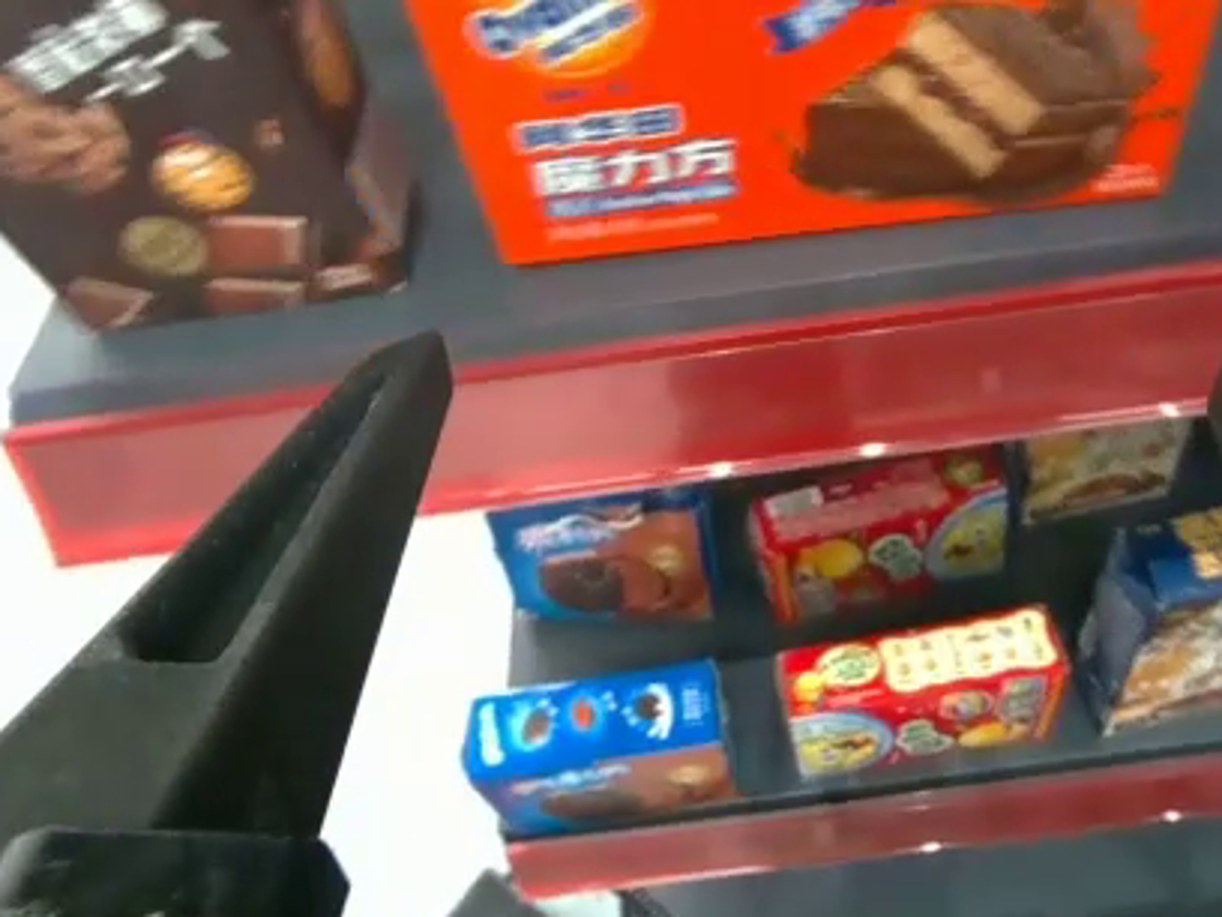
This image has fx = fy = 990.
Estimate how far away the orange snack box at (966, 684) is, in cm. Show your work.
Real size ≈ 12.1 cm
Edge pixels: (788, 717), (1068, 666)
Size in pixels = sqrt((1068 - 788)^2 + (717 - 666)^2) = 285 px
Distance from the camera = focal length * real size / size in pixels = 990 * 12.1 / 285 = 42.0 cm
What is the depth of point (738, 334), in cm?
20.3
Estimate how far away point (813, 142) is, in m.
0.199
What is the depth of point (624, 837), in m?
0.447
